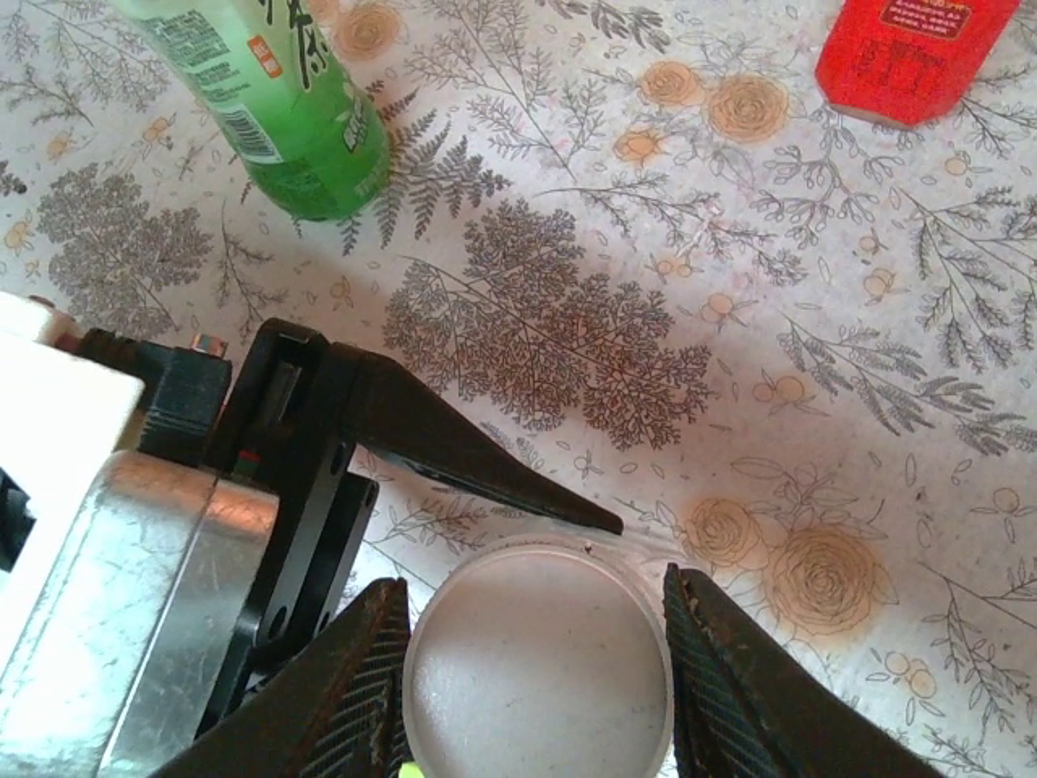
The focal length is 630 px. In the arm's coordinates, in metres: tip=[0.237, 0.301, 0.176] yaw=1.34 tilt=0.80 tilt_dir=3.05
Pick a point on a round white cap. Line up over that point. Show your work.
Round white cap: pixel (535, 634)
Going straight down, the gripper lands at: (534, 606)
Offset right in the image ≈ 0.000 m
Offset up in the image ≈ -0.004 m
Image right, in the arm's axes = (cos(yaw), sin(yaw)) = (cos(1.34), sin(1.34)) = (0.229, 0.973)
Image up, in the arm's axes = (-sin(yaw), cos(yaw)) = (-0.973, 0.229)
Move = offset right * image right + offset up * image up = 0.000 * (0.229, 0.973) + (-0.004) * (-0.973, 0.229) = (0.004, -0.001) m
Target = tip + move = (0.237, 0.301) + (0.004, -0.001) = (0.241, 0.300) m
Distance to move = sqrt(0.004^2 + (-0.001)^2) = 0.004 m
Already lined up (within 0.02 m)? 0.004 < 0.02, so yes
